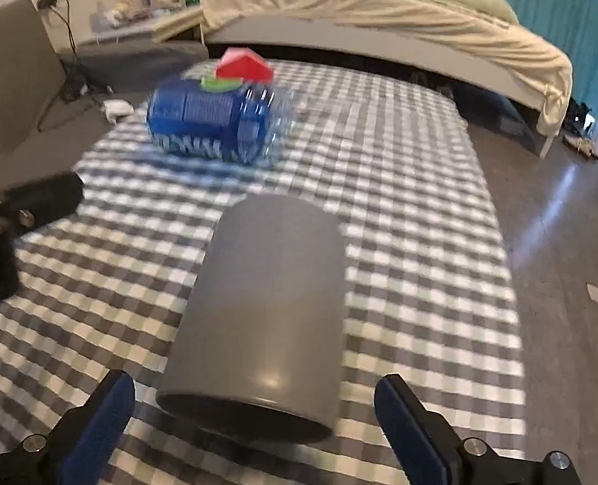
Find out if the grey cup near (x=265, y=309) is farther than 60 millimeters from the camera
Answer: yep
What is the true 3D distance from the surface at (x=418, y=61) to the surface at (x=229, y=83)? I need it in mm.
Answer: approximately 1447 millimeters
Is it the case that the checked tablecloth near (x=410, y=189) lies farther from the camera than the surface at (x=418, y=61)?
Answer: nope
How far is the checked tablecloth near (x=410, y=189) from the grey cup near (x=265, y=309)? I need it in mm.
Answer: approximately 204 millimeters
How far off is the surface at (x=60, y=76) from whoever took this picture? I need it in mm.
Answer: approximately 816 millimeters
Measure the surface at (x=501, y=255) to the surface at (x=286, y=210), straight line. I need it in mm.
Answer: approximately 184 millimeters
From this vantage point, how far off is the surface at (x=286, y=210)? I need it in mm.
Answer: approximately 153 millimeters
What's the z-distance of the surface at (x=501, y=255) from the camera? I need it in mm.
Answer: approximately 232 millimeters
